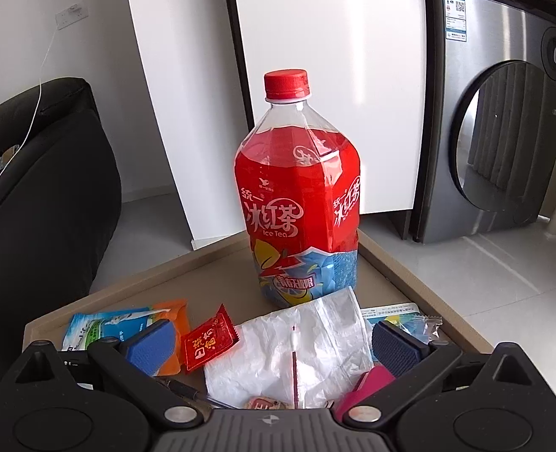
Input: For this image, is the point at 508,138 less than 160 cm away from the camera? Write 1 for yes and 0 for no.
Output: 1
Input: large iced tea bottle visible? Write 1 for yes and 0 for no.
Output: 1
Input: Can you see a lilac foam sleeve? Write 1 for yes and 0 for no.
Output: 0
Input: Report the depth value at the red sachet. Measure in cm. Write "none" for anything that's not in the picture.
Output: The camera is 25.6 cm from the red sachet.
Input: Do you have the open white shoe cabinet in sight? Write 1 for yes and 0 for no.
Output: 0
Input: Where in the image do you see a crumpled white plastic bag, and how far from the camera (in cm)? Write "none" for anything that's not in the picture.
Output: 290,343, 24.0 cm
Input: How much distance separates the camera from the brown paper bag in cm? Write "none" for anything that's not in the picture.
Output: none
